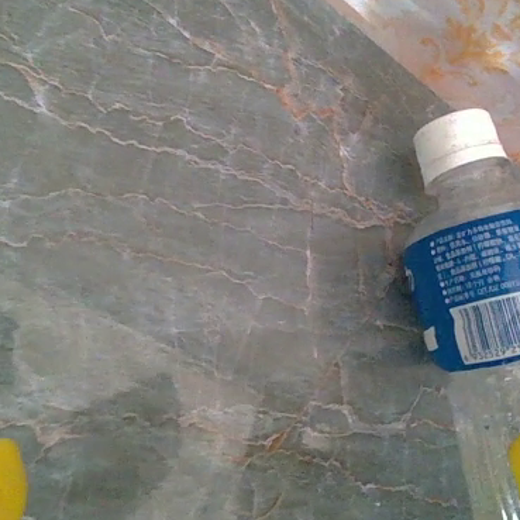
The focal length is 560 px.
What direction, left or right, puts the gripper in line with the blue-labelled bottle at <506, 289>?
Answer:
Right, judging by the image.
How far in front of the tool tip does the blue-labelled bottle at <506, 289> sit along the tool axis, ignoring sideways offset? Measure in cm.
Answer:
About 8.6 cm, forward only.
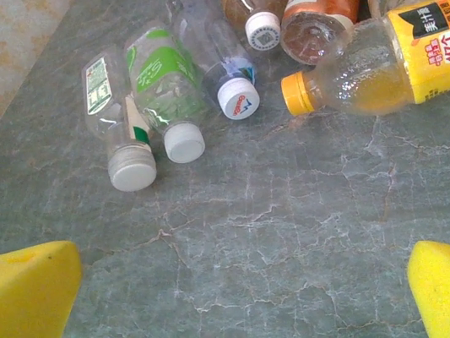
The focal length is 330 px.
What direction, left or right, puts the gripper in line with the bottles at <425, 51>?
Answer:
Right, judging by the image.
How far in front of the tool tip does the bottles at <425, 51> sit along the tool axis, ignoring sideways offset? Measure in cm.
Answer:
About 11.8 cm, forward only.
